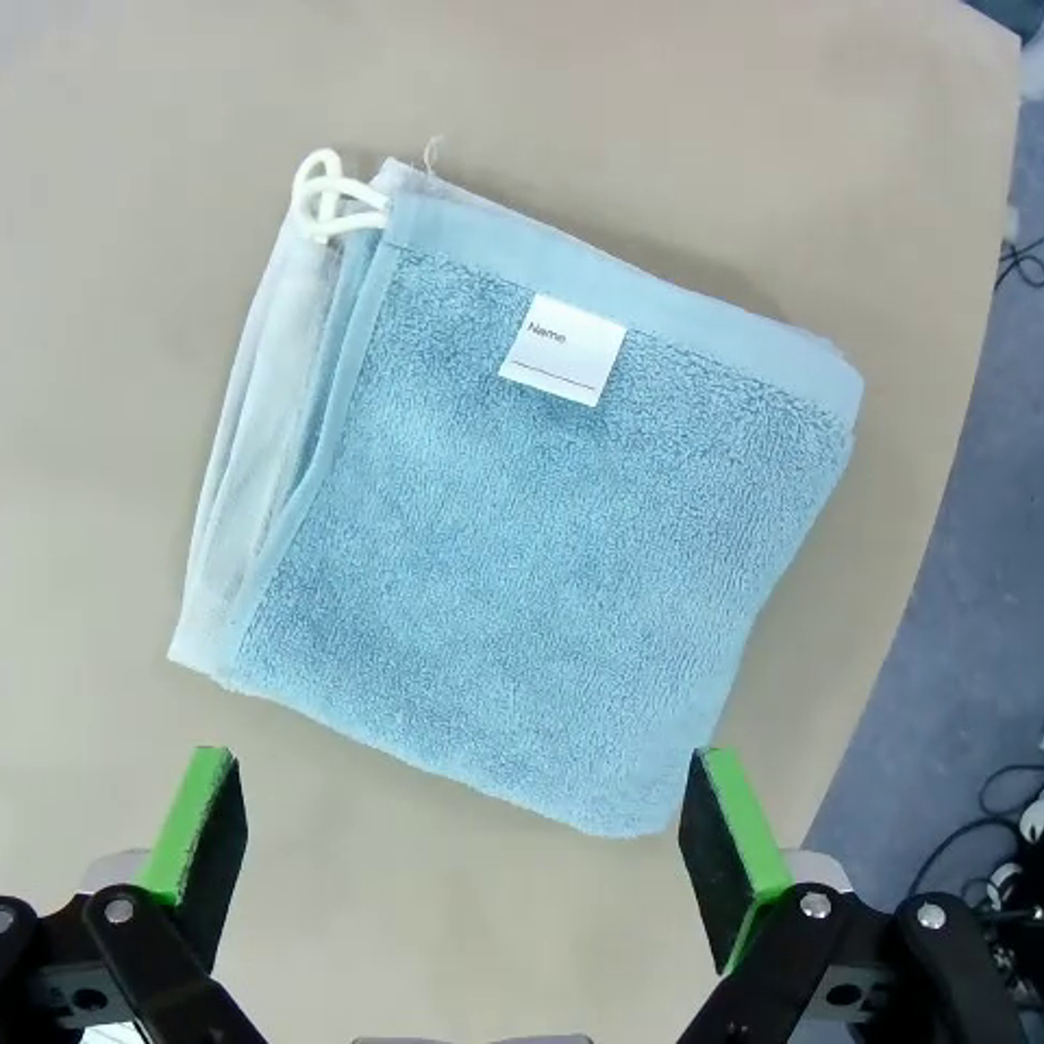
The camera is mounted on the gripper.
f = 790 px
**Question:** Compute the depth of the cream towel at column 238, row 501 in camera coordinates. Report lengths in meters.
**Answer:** 0.263

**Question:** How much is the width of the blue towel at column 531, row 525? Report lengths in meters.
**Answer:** 0.206

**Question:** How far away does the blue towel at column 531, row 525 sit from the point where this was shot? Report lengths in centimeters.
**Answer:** 25.5

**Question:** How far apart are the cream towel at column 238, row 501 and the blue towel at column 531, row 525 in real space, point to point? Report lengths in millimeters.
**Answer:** 100

